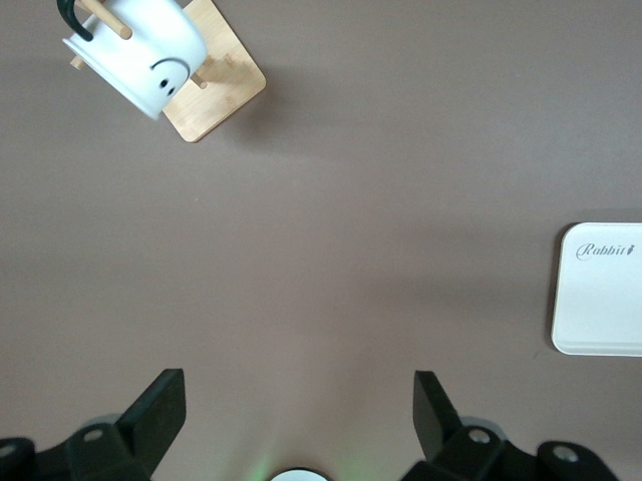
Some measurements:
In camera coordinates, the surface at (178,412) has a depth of 145 mm.
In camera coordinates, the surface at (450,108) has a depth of 591 mm.
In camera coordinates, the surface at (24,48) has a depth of 612 mm.
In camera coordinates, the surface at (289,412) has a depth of 698 mm.
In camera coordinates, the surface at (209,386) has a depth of 698 mm.
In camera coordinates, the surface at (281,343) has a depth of 675 mm.
